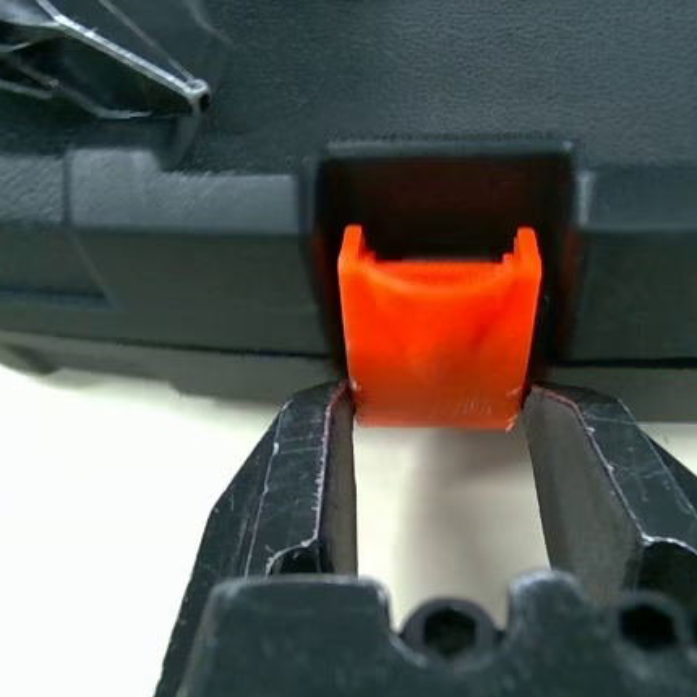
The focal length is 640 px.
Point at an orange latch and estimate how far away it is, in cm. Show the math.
Pixel: (440, 331)
Edges: (344, 326), (532, 329)
Size in pixels = √((532 − 344)² + (329 − 326)²) = 188 px
Physical size ≈ 2.6 cm
Depth = focal length × physical size ÷ size in pixels = 640 × 2.6 ÷ 188 = 8.9 cm
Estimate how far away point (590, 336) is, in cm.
8.9
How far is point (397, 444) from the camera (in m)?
0.126
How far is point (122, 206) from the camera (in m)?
0.084
